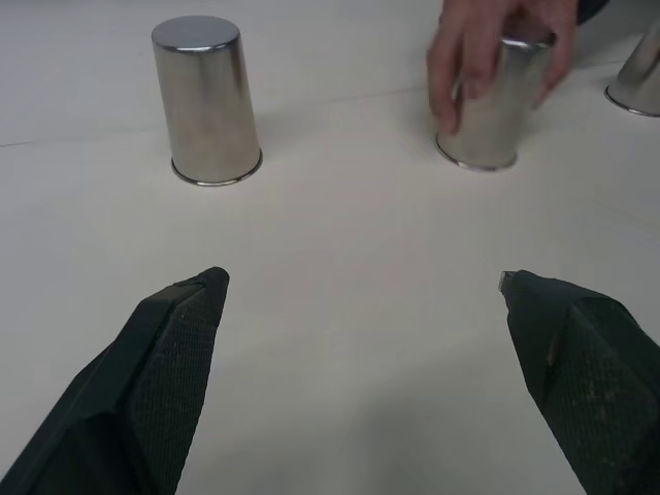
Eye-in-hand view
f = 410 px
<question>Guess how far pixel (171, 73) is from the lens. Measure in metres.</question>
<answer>~0.216 metres.</answer>
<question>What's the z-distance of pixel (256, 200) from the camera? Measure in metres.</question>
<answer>~0.249 metres.</answer>
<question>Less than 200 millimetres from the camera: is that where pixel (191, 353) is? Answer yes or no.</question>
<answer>Yes.</answer>
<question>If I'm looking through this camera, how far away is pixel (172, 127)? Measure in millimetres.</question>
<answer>~241 millimetres.</answer>
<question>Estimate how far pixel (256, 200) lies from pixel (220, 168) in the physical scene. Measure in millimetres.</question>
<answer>~31 millimetres.</answer>
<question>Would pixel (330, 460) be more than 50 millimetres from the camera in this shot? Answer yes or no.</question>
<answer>Yes.</answer>
